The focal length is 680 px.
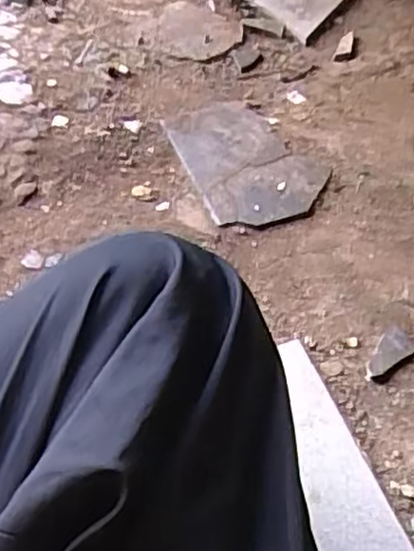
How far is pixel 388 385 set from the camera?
0.580 meters

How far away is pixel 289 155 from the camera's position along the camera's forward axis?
762 mm

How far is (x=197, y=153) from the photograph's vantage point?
0.776 meters

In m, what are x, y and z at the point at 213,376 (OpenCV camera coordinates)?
(0.003, 0.047, 0.313)

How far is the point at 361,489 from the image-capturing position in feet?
1.661

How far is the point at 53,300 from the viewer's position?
0.335 meters

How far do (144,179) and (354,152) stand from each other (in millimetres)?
230

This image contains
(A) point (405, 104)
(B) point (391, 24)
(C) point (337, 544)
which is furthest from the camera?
(B) point (391, 24)

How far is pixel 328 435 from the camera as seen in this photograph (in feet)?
1.767

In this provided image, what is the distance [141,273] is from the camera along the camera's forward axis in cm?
33.3

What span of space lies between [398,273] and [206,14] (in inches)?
18.30

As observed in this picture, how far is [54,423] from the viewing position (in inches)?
11.70

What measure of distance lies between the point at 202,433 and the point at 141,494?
4.1 cm

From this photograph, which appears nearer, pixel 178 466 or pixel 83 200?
pixel 178 466

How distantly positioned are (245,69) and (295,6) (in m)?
0.128

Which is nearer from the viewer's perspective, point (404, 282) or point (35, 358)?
point (35, 358)

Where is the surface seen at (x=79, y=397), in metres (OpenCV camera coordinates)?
(-0.057, 0.054, 0.298)

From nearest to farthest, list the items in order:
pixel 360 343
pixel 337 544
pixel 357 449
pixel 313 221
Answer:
pixel 337 544 < pixel 357 449 < pixel 360 343 < pixel 313 221

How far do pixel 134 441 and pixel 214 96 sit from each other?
0.626 meters

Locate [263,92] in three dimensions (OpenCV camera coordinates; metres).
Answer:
(0.067, -0.215, 0.839)

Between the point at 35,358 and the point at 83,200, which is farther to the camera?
the point at 83,200

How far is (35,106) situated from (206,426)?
1.999 ft

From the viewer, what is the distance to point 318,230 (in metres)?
0.697
